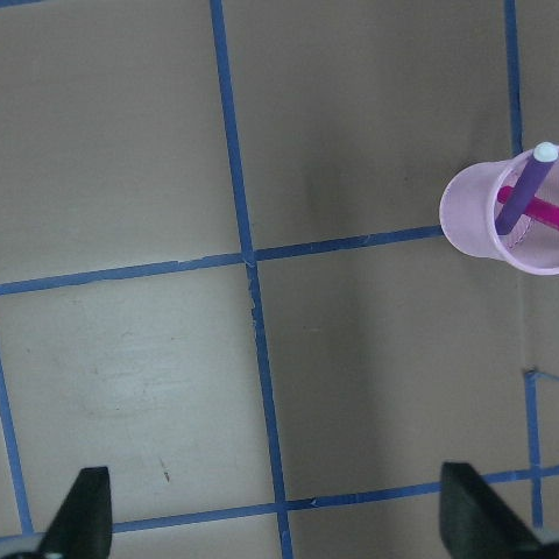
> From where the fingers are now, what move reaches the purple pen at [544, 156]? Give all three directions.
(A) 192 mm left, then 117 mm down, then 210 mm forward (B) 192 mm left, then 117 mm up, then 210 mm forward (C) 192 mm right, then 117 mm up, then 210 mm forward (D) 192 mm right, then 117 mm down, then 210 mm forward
C
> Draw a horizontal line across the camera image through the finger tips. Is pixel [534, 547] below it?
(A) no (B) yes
B
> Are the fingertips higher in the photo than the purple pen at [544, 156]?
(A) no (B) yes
A
